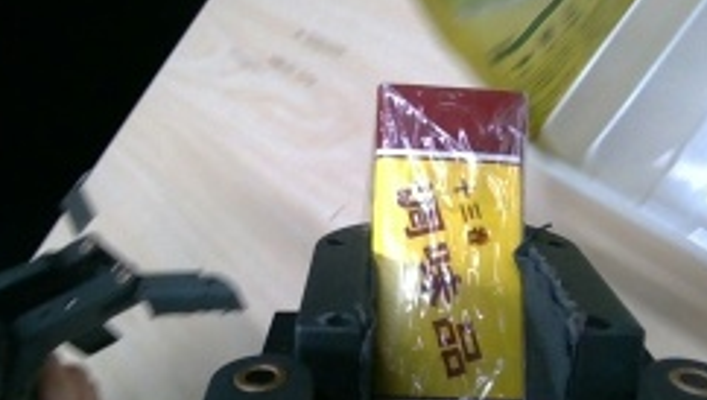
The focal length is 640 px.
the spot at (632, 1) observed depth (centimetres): 23
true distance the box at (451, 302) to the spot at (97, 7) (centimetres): 89
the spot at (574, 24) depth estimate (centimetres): 22
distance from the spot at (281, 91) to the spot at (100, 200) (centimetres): 18
